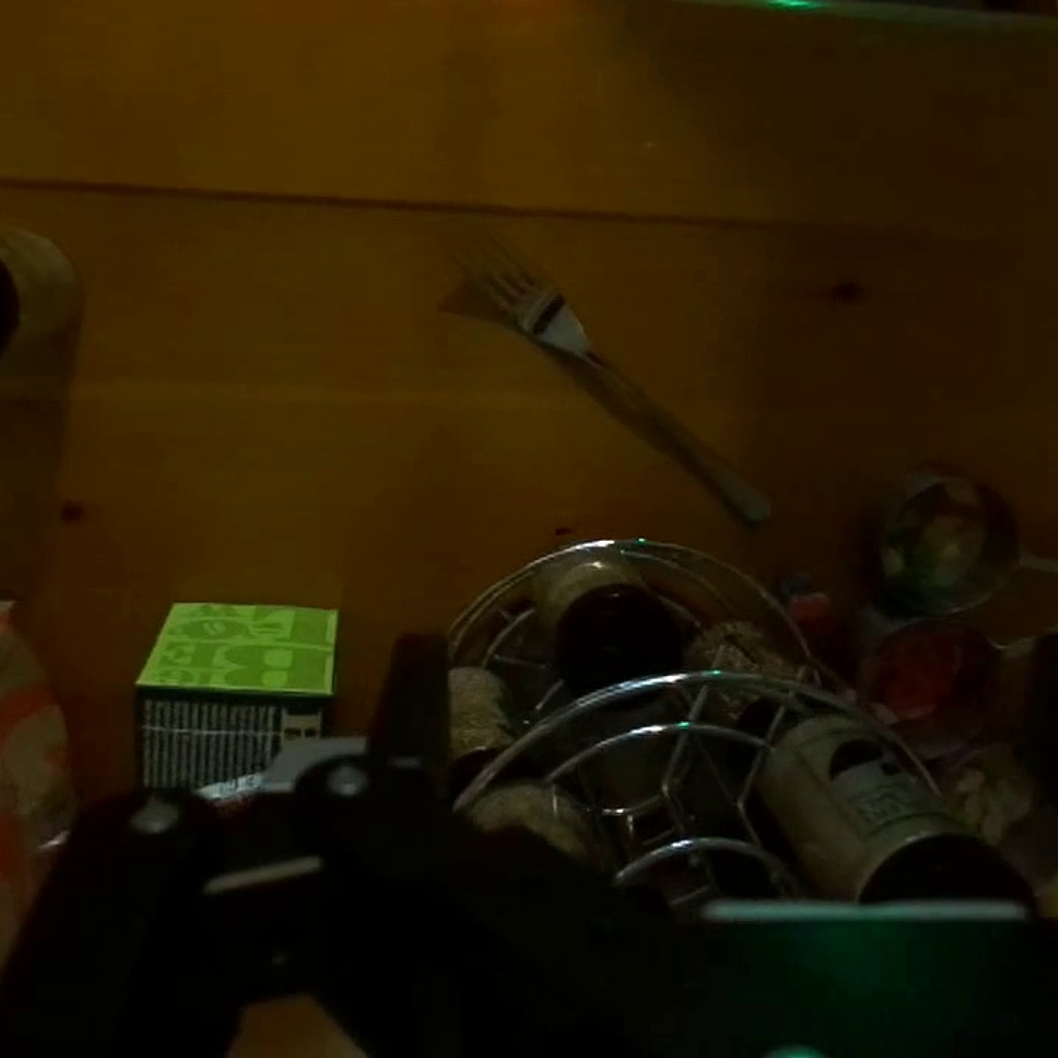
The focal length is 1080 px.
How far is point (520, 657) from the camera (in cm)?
46.1
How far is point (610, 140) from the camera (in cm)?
41.9
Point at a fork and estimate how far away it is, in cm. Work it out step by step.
Pixel: (520, 291)
Opposite edges: (469, 240), (748, 523)
Apparent size = sqrt((748 - 469)^2 + (523 - 240)^2) = 397 px
Real size: about 16.9 cm
Depth = focal length * real size / apparent size = 1080 * 16.9 / 397 = 46.0 cm
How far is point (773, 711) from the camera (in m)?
0.349
